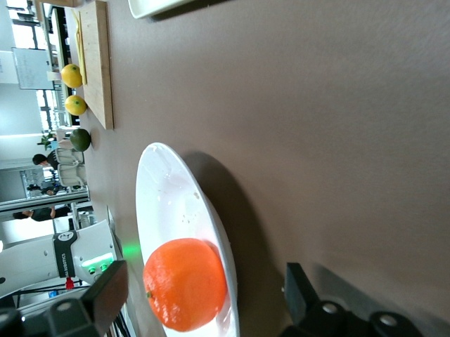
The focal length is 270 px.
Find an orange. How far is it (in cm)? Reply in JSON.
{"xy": [71, 75], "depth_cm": 81.2}
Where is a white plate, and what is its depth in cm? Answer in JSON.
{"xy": [174, 210], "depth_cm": 28.5}
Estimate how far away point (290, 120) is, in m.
0.15
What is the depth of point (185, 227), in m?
0.27
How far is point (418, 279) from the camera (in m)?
0.10
